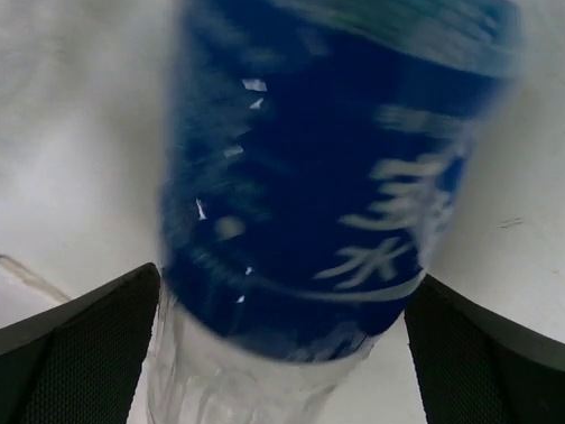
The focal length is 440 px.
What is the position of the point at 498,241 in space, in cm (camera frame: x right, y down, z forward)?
(6.9, 1.0, 13.7)

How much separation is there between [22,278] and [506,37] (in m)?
0.237

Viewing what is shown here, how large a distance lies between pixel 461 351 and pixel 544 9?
76mm

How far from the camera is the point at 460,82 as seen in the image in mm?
104

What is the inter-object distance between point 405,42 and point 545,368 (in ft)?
0.234

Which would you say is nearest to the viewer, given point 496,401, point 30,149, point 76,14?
point 496,401

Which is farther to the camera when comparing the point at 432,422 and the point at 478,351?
the point at 432,422

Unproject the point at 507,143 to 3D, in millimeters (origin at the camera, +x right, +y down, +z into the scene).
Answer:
(60, -18, 115)

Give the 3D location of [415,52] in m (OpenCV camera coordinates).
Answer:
(0.030, -0.036, 0.098)

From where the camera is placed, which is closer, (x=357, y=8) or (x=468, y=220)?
(x=357, y=8)

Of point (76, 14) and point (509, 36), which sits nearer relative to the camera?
point (509, 36)

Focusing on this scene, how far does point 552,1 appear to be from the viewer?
9.2cm

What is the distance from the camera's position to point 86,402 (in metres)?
0.099

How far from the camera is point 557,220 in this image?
126mm

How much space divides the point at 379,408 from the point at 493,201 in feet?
0.492

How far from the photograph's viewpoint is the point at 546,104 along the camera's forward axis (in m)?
0.106

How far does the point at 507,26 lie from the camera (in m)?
0.096

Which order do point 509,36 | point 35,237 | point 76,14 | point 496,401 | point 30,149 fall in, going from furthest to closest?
point 35,237 > point 30,149 > point 76,14 > point 509,36 > point 496,401

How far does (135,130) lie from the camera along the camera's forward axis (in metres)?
0.146

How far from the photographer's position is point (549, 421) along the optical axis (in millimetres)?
59

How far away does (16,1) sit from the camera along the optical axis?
0.120 metres

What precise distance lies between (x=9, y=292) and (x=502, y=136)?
0.801 feet

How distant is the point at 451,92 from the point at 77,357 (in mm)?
104
